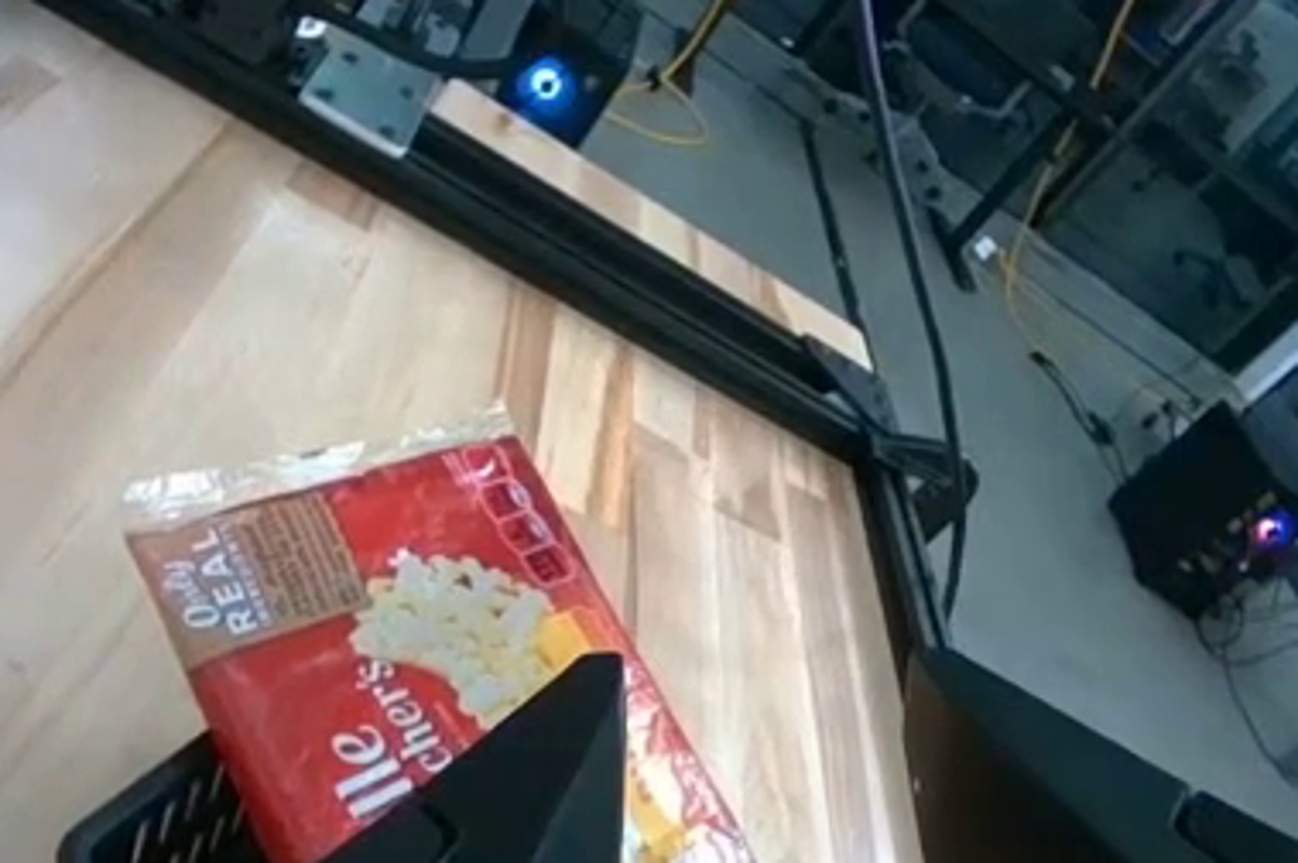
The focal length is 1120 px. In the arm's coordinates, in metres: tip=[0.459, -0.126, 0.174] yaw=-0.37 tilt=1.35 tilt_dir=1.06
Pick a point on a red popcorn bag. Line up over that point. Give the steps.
Red popcorn bag: pixel (419, 672)
Where the gripper would land: below the image
Error right in the image ≈ -0.013 m
Error up in the image ≈ 0.096 m
Image right, in the arm's axes = (cos(yaw), sin(yaw)) = (cos(-0.37), sin(-0.37)) = (0.932, -0.362)
Image up, in the arm's axes = (-sin(yaw), cos(yaw)) = (0.362, 0.932)
Move = error right × image right + error up × image up = -0.013 × (0.932, -0.362) + 0.096 × (0.362, 0.932) = (0.023, 0.094) m
Goal = tip + move = (0.459, -0.126) + (0.023, 0.094) = (0.482, -0.032) m
Distance to move = √(0.023² + 0.094²) = 0.097 m
Lined up to begin with (within 0.02 m)? 0.097 ≥ 0.02, so no
